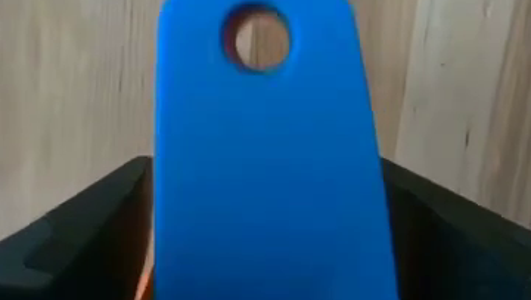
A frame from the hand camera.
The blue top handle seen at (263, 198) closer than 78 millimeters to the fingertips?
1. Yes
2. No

1. Yes

